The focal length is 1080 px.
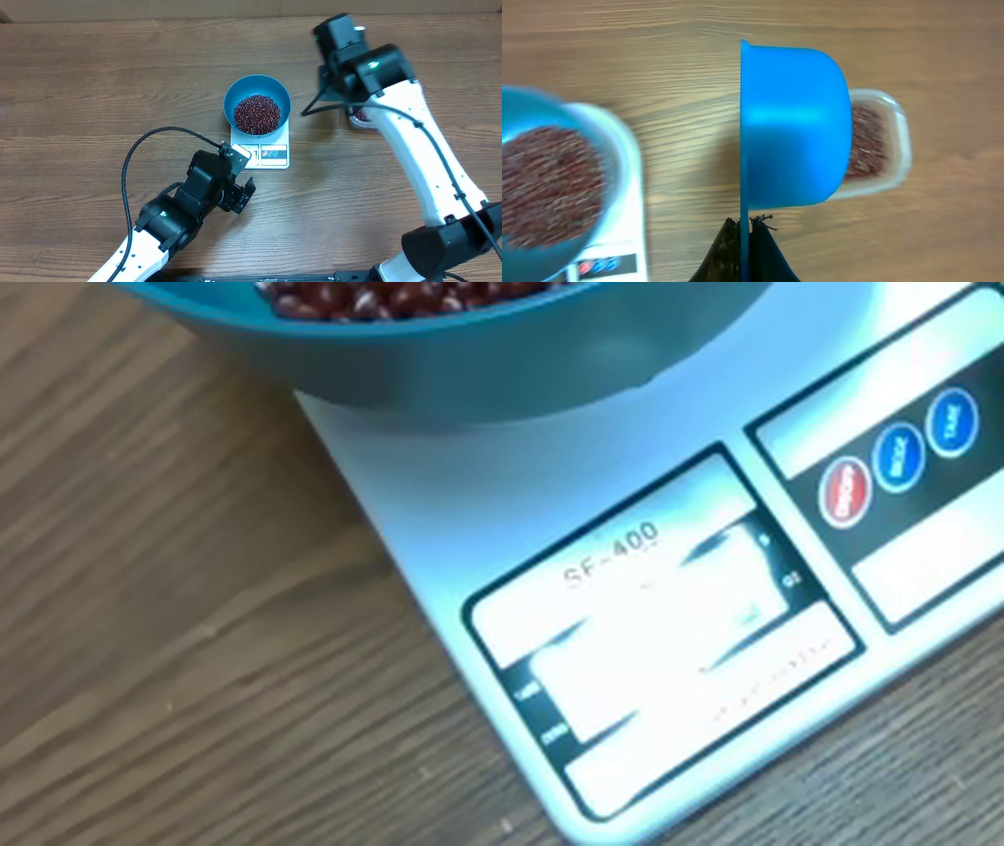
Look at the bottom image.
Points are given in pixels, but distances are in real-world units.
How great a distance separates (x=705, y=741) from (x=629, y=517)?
2.03 inches

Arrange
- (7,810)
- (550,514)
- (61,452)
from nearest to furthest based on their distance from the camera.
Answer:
(550,514) < (7,810) < (61,452)

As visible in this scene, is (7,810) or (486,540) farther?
(7,810)

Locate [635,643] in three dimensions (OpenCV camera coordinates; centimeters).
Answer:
(2.9, 1.7, 22.4)

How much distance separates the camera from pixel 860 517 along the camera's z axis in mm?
222

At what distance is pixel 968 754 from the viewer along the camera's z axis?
0.704 feet

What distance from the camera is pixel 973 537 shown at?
0.709 feet

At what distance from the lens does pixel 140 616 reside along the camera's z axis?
0.904ft

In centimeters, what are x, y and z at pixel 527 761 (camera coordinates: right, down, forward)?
(0.6, 4.1, 22.2)

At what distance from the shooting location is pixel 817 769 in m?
0.222

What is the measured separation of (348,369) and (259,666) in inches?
4.09

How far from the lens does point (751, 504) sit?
0.747ft

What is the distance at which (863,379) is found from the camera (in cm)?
23.0

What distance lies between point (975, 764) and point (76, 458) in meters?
0.232

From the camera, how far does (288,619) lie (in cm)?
26.6

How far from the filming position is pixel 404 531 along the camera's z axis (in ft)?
0.802

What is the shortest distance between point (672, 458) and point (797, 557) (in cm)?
3.5

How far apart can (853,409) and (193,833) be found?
17.5cm

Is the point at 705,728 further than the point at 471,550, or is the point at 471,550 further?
the point at 471,550

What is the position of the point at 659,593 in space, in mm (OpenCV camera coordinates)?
(34, 6, 226)

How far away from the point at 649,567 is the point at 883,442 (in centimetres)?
5.8

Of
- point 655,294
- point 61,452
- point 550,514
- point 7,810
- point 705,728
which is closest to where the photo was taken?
point 655,294
